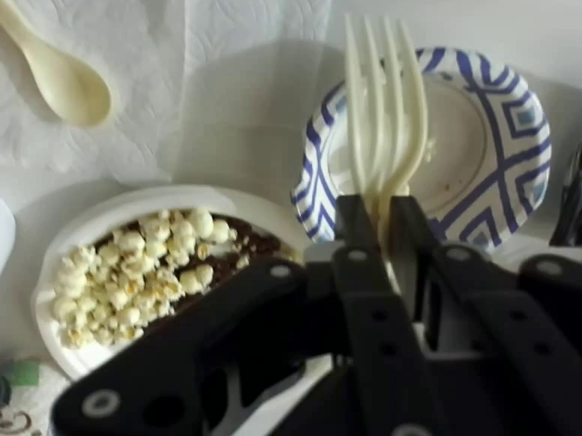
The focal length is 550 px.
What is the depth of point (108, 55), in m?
0.31
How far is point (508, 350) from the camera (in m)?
0.09
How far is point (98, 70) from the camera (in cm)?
31.5
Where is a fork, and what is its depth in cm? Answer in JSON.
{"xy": [377, 175], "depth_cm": 16.9}
